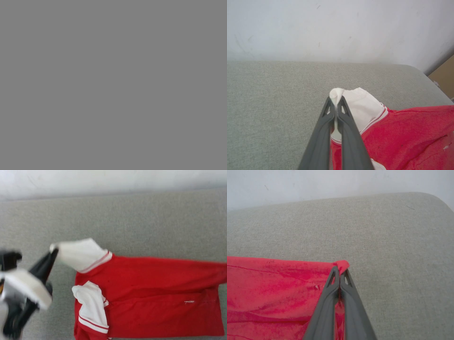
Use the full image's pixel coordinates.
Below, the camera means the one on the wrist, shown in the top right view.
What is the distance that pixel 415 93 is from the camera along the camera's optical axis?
41.6 centimetres

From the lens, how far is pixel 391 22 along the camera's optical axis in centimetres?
49.8

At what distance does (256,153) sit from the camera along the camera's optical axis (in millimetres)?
169

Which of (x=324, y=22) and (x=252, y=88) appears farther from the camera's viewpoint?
(x=324, y=22)

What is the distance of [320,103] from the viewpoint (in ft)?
0.850

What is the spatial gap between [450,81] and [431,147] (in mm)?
905

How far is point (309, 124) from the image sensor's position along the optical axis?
22.1 cm

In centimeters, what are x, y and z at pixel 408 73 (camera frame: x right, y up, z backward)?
(31.1, 5.5, -53.0)

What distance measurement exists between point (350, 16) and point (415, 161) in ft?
1.518

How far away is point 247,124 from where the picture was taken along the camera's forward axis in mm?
191

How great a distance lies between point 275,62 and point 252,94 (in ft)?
0.408

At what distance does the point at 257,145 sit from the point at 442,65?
4.030ft

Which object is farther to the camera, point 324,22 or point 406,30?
point 406,30

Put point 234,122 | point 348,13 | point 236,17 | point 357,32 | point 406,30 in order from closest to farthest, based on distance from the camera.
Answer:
point 234,122, point 236,17, point 348,13, point 357,32, point 406,30

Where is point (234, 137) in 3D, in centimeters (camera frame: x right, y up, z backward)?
(-16.4, -8.0, -17.4)

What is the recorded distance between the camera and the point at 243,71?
26.8 cm

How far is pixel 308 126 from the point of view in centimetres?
21.7

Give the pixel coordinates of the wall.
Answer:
(331, 28)
